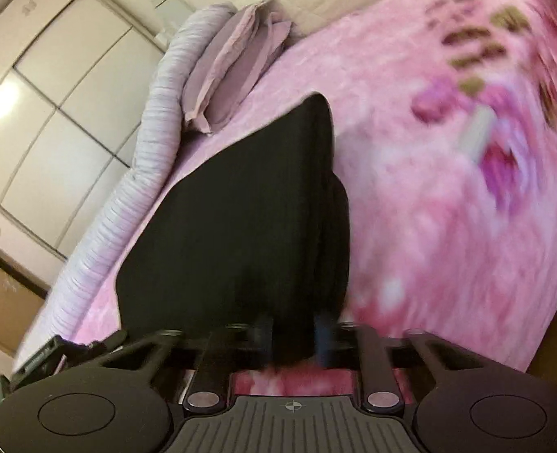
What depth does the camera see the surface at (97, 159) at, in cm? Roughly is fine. Depth: 196 cm.
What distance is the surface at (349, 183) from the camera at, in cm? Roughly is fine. I'd say 24 cm.
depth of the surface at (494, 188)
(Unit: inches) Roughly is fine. Estimated at 7 in.
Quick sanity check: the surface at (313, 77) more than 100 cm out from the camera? Nope
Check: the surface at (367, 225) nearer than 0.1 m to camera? Nope
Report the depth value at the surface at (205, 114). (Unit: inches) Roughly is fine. It's 31 in away.
